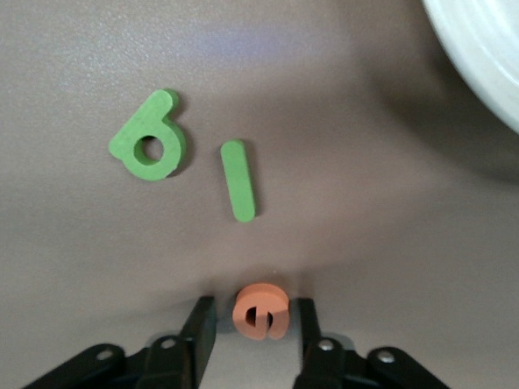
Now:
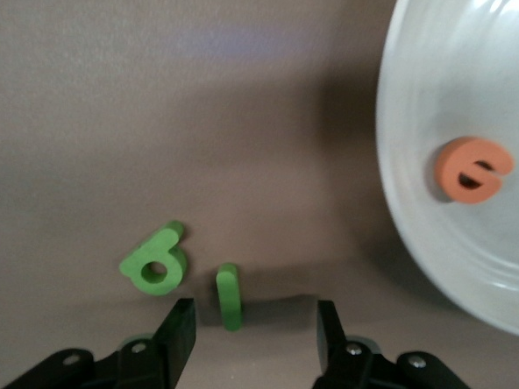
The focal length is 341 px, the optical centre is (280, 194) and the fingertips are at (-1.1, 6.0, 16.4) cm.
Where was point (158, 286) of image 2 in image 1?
[154, 169]
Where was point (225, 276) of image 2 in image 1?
[231, 148]
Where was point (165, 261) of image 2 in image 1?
[160, 134]
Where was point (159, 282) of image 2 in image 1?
[155, 163]
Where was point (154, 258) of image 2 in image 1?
[147, 131]
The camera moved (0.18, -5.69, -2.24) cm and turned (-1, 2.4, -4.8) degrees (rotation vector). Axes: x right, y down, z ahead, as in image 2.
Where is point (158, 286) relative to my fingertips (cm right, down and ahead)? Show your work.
In image 1: (154, 169)
Lens distortion: small
Corrected for the turn = (154, 169) rotated by (1, -2.4, 4.8) degrees = (140, 151)
Shift in y = 151 - 286 = -135 px
Pixels from centre = 151 - 194 = -43 px
Depth = (focal length * move down - pixels from centre * move ahead) / shift = (341 * (-5.69) - (-43) * (-2.24)) / (-135) = (-1940.29 - 96.32) / (-135) = -2036.61 / (-135) = 15.1 cm
Right of the camera = (x - centre x) * depth / focal length = (158 - 280) * 15.1 / 341 = -5.4 cm
Down from the camera = (y - centre y) * depth / focal length = (286 - 194) * 15.1 / 341 = 4.1 cm
Offset = (right, down, depth) - fingertips = (-5.4, 4.1, 15.1) - (-1.1, 6.0, 16.4) = (-4.3, -1.9, -1.3) cm
Between the fingers? no
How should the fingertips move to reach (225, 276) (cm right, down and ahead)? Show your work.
In image 1: (231, 148)
Lens distortion: small
Corrected for the turn = (231, 148) rotated by (1, -2.4, 4.8) degrees = (221, 137)
Shift in y = 137 - 276 = -139 px
Pixels from centre = 137 - 194 = -57 px
Depth = (focal length * move down - pixels from centre * move ahead) / shift = (341 * (-5.69) - (-57) * (-2.24)) / (-139) = (-1940.29 - 127.68) / (-139) = -2067.97 / (-139) = 14.9 cm
Right of the camera = (x - centre x) * depth / focal length = (225 - 280) * 14.9 / 341 = -2.4 cm
Down from the camera = (y - centre y) * depth / focal length = (276 - 194) * 14.9 / 341 = 3.6 cm
Offset = (right, down, depth) - fingertips = (-2.4, 3.6, 14.9) - (-1.1, 6.0, 16.4) = (-1.3, -2.4, -1.5) cm
Between the fingers? no
